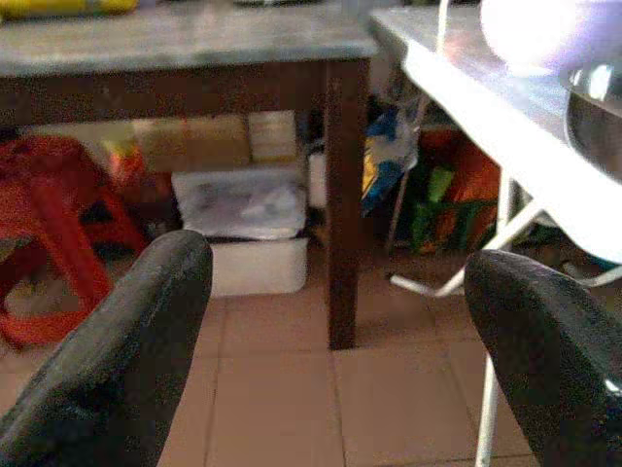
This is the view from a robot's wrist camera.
Work out how far the spot at pixel (460, 415) is from the camera's viewpoint. Use millimeters.
Answer: 848
Please tell me the depth of the spot at pixel (224, 197) as seen from the camera. Use millimeters.
Answer: 1069
Please verify whether the lens is less than 92mm from the spot at pixel (161, 379). Return a boolean.
Answer: true
How far away from the viewer does the spot at pixel (595, 394) sit? Use millimeters.
Answer: 60
